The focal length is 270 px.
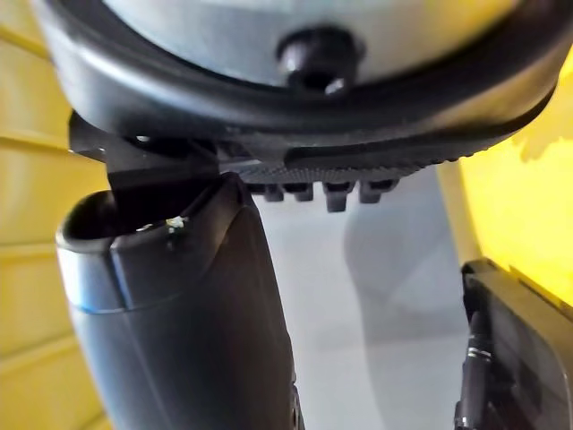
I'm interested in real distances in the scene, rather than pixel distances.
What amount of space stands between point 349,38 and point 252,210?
4.7cm

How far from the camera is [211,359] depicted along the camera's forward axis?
0.06 metres

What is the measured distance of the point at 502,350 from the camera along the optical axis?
0.20 meters

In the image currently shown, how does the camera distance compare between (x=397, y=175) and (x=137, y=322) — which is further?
(x=397, y=175)

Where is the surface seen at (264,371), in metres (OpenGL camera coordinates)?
(-0.007, -0.042, -0.075)

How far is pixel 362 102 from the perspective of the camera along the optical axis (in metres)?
0.06

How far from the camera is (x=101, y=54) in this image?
5.4 cm

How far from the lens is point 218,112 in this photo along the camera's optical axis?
62mm

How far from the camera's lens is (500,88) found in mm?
58

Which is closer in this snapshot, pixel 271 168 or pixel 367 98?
pixel 367 98

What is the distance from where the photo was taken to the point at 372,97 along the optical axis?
0.202 ft

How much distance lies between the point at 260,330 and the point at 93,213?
50mm

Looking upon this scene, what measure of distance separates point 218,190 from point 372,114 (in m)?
0.04

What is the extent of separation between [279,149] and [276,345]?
0.188 feet

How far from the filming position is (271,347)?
3.10 inches

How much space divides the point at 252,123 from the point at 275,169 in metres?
0.02

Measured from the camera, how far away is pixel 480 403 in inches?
7.87

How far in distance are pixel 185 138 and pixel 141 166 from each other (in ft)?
0.04

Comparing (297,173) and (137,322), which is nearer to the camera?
(137,322)

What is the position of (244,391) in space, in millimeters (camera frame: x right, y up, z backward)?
(-12, -44, -69)

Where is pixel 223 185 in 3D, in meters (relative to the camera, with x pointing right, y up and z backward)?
(-0.017, 0.008, -0.067)
